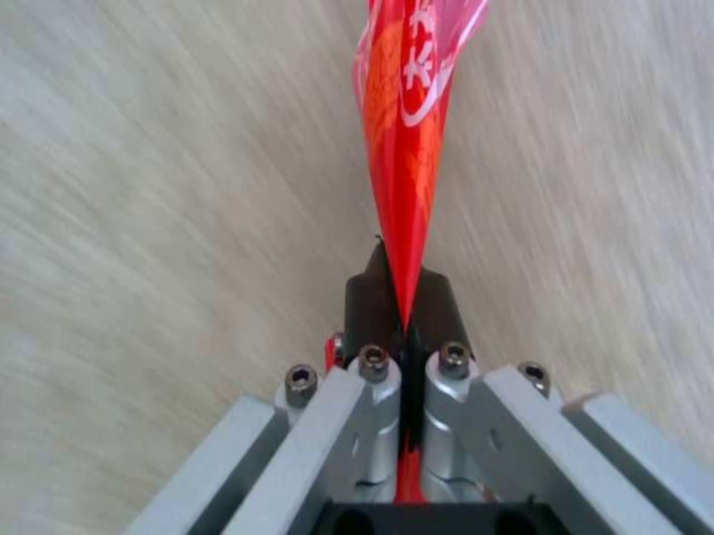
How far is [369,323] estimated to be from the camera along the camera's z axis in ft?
0.354

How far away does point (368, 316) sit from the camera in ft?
0.362
